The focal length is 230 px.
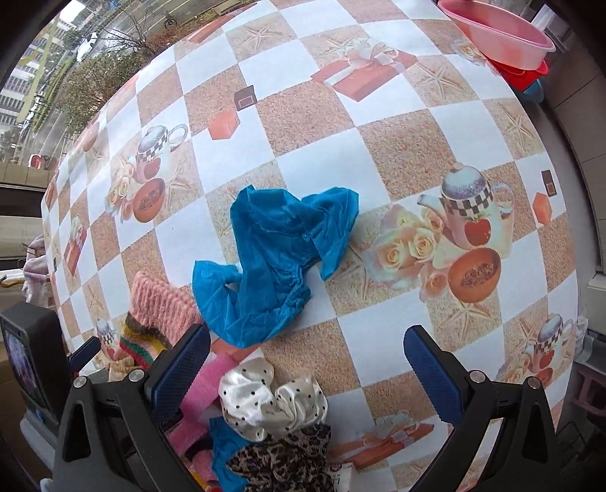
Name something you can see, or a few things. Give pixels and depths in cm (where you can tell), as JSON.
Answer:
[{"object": "leopard scrunchie", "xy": [284, 462]}, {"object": "crumpled blue cloth", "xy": [280, 265], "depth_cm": 15.1}, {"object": "white dotted scrunchie", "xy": [273, 405], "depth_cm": 12.5}, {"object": "printed tablecloth", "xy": [341, 114], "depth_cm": 15.4}]

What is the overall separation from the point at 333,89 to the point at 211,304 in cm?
18.8

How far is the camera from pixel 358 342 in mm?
162

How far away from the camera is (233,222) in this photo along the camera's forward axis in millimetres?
136

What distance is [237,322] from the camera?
135 millimetres

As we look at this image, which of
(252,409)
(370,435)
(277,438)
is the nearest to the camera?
(252,409)

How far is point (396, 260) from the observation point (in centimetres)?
15.4

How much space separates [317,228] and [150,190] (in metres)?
0.18

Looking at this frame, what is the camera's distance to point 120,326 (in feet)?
0.68

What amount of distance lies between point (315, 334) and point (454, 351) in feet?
0.37

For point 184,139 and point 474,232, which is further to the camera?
point 184,139

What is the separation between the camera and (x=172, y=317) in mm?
165

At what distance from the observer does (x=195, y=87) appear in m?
0.17

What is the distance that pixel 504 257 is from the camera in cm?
13.7

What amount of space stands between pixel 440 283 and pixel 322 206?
0.10 meters

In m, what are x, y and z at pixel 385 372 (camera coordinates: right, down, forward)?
(0.062, 0.088, 0.159)

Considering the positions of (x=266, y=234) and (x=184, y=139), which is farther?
(x=184, y=139)

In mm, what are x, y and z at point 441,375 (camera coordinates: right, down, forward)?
(50, 43, 68)
